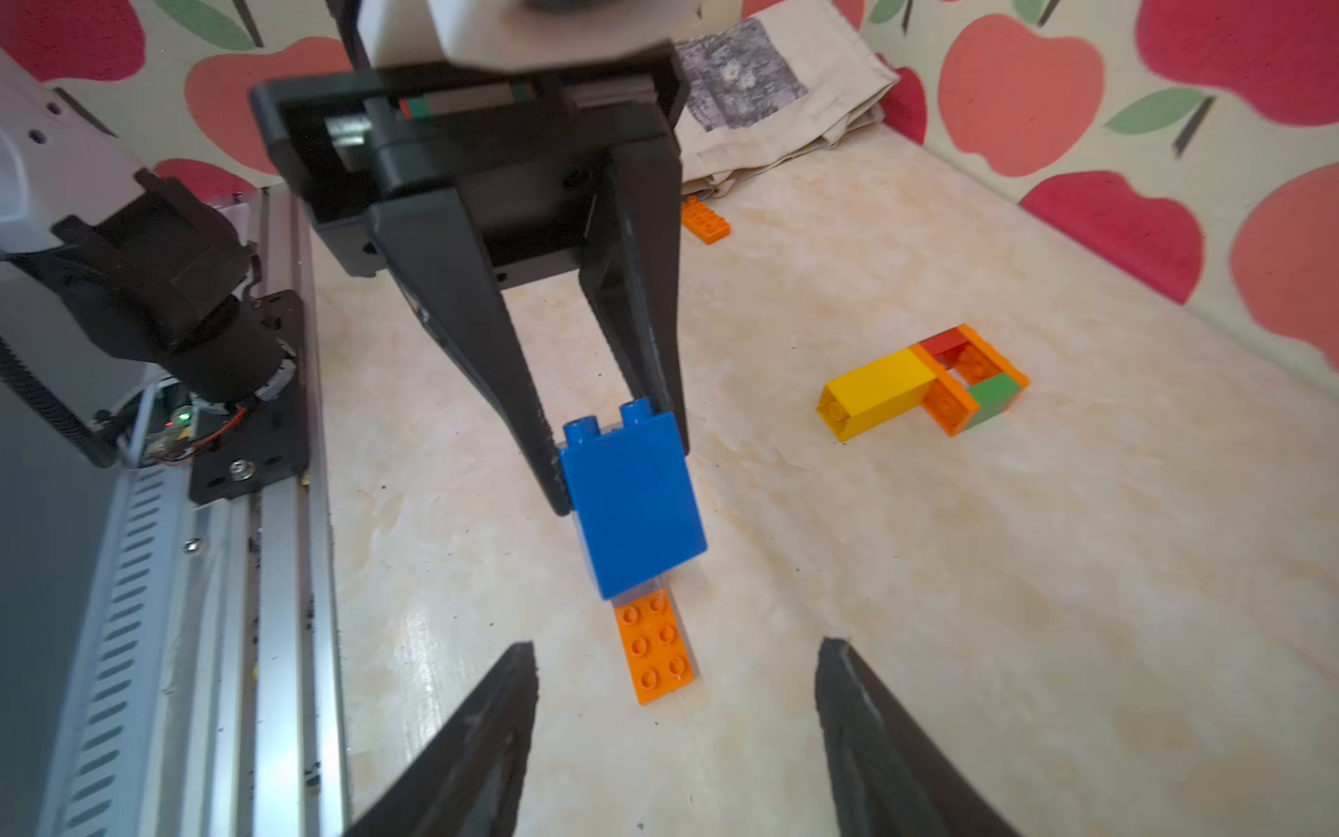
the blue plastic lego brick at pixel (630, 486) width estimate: 3 centimetres.
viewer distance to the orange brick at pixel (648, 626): 27 centimetres.
